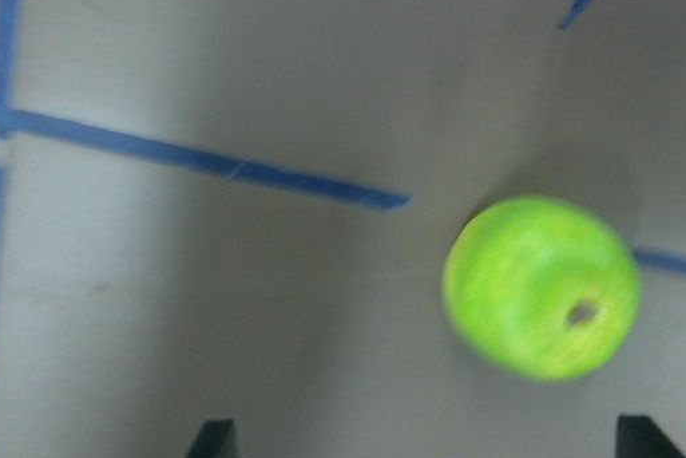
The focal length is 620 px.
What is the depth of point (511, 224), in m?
0.28
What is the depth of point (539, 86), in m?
0.31
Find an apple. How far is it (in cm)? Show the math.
Pixel: (540, 283)
Opposite edges: (455, 244), (628, 331)
Size in pixels = sqrt((628 - 455)^2 + (331 - 244)^2) = 194 px
Actual size ≈ 8.8 cm
Depth = focal length * actual size / size in pixels = 620 * 8.8 / 194 = 28.1 cm
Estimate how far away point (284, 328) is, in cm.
33.0
